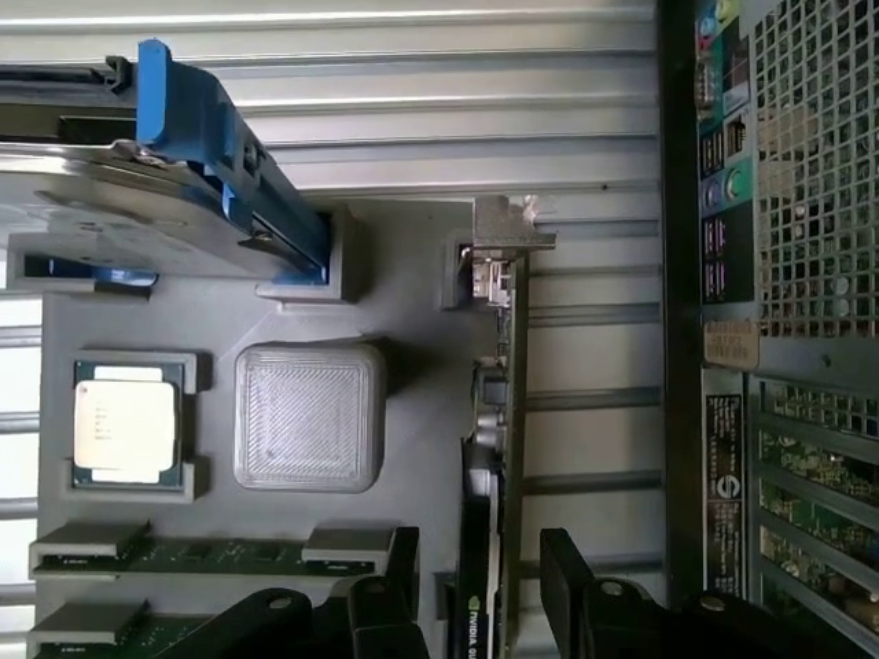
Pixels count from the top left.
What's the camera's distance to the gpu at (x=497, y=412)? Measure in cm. about 17.8 cm
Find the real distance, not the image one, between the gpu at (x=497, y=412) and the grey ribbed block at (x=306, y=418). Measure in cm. about 8.8 cm
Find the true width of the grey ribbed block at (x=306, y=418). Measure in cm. about 2.8 cm
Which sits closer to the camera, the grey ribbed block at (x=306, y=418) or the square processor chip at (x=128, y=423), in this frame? the grey ribbed block
